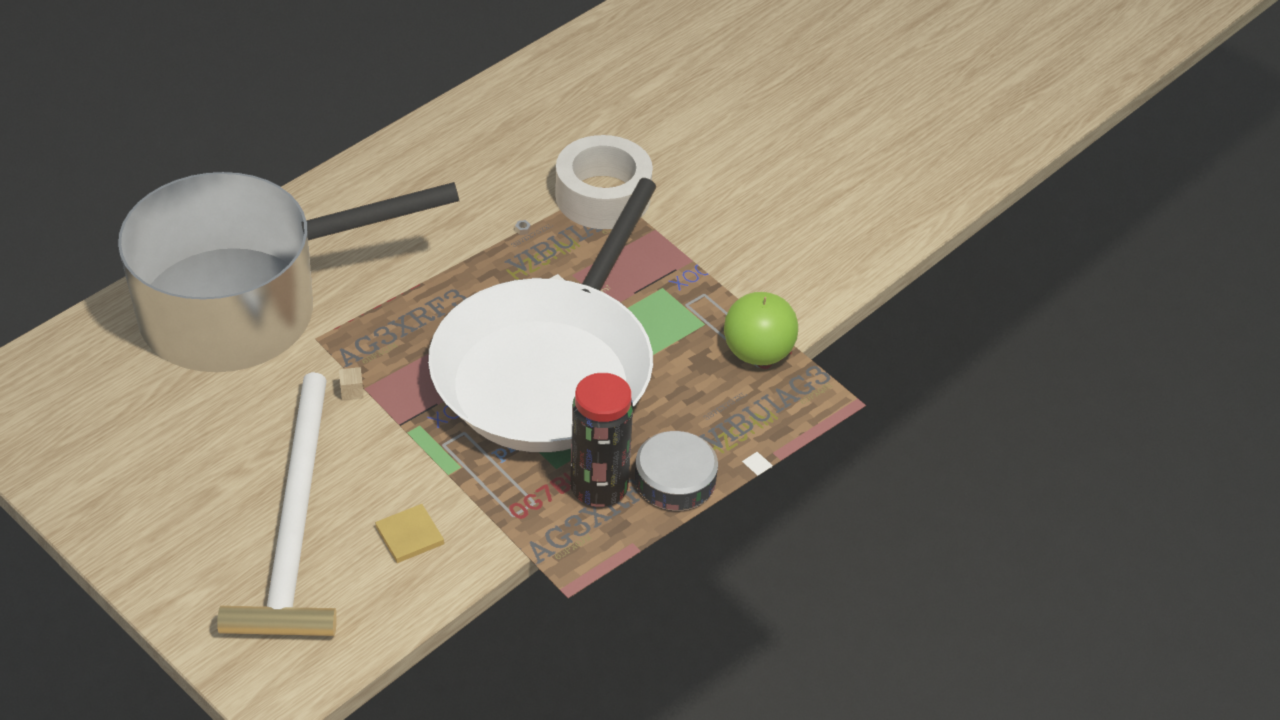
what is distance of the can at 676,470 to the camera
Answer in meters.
Roughly 1.95 m

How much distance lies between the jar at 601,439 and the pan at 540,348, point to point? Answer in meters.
Roughly 0.26 m

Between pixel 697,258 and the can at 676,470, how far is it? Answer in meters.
Roughly 0.36 m

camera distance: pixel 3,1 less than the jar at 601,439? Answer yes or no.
No

